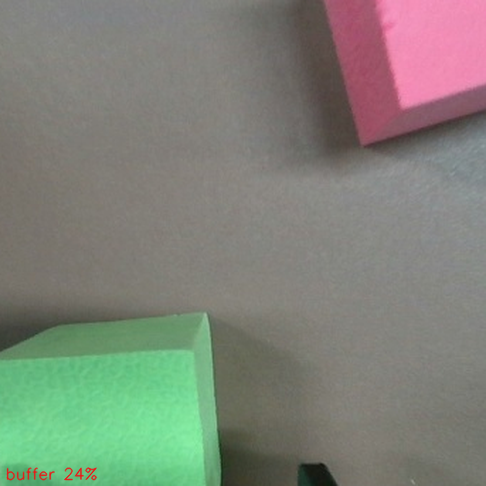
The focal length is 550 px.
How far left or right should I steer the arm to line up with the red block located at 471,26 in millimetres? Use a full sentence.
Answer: The side offset from the fingertips to the red block located at 471,26 works out to 78 mm right.
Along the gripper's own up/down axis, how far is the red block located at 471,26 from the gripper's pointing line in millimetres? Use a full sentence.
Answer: In gripper coordinates, the vertical delta from the gripper's pointing axis to the red block located at 471,26 is 120 mm up.
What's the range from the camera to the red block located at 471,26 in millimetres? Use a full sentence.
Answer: The camera sees the red block located at 471,26 at a depth of 124 mm.
